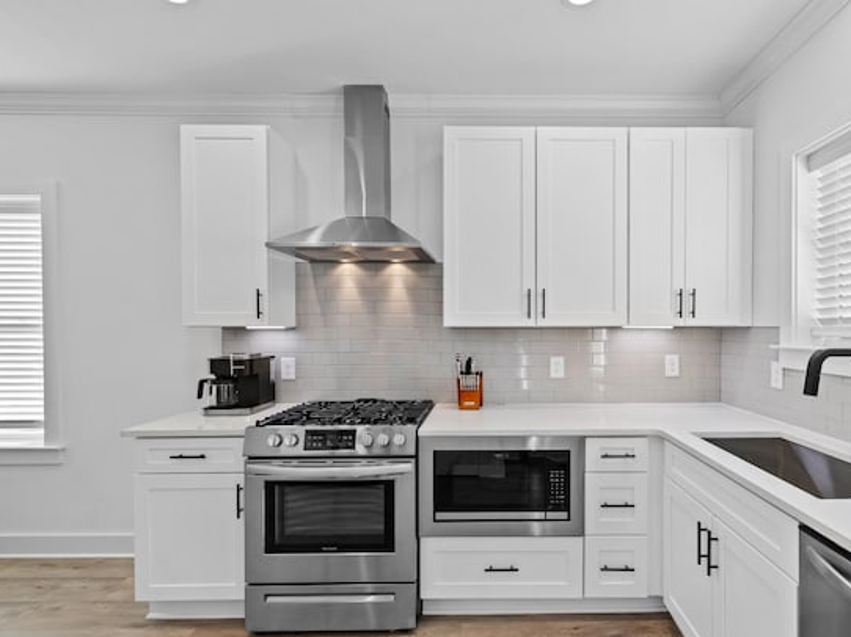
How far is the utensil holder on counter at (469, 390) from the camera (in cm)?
335.9
